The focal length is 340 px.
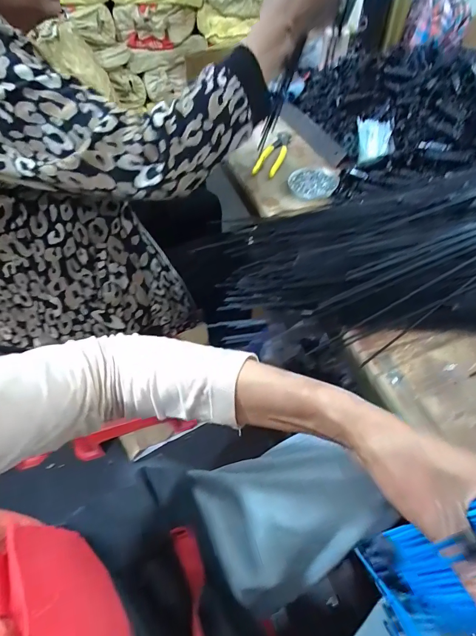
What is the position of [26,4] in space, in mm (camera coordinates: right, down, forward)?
(-291, -430, 472)

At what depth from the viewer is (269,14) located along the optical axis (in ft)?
1.35

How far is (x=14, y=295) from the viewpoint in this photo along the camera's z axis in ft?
1.86

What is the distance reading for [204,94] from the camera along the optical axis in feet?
1.28

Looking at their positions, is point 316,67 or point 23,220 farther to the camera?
point 316,67

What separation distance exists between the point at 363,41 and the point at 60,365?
1.12 m

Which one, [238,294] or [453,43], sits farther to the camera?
[453,43]

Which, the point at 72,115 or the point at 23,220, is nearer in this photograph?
the point at 72,115

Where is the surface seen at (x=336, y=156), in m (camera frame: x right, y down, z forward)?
(0.192, -0.313, 0.666)

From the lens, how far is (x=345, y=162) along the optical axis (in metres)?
0.66

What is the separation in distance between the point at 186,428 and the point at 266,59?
97.3 centimetres

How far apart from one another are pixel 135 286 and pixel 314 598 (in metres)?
0.78

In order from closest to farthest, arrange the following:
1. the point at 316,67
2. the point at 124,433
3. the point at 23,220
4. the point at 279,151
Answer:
the point at 23,220, the point at 279,151, the point at 316,67, the point at 124,433

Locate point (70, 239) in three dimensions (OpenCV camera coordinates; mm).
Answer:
(-266, -124, 543)

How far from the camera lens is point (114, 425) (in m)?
0.98

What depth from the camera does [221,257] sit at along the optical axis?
2.173ft

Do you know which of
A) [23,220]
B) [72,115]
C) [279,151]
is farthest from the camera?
[279,151]

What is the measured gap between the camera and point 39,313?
598mm

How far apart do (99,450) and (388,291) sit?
99.3cm

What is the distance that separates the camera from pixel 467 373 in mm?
394

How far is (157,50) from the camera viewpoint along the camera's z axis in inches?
71.02

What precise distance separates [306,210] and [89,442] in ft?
2.88

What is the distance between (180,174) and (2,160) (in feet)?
0.67
